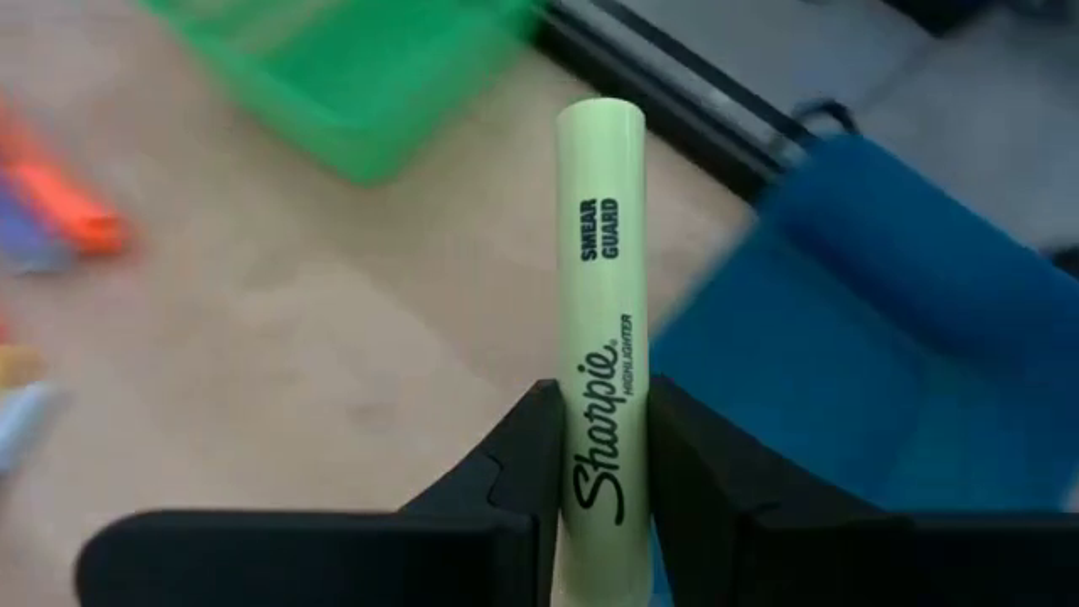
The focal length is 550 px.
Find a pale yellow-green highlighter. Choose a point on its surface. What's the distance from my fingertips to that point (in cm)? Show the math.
Where the fingertips would meet: pixel (595, 398), depth ≈ 10.9 cm
Pale yellow-green highlighter: pixel (601, 123), depth ≈ 9.7 cm
Forward = object depth - fingertip depth = 9.7 - 10.9 = -1.2 cm
Right of the fingertips ≈ 0.0 cm
Down from the fingertips ≈ -5.1 cm
Straight-line distance = √(forward² + right² + down²) = √((-1.2)² + 0.0² + (-5.1)²) = 5.2 cm
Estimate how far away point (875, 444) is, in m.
0.229
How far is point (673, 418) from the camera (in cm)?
8.4
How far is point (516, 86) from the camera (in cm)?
28.7
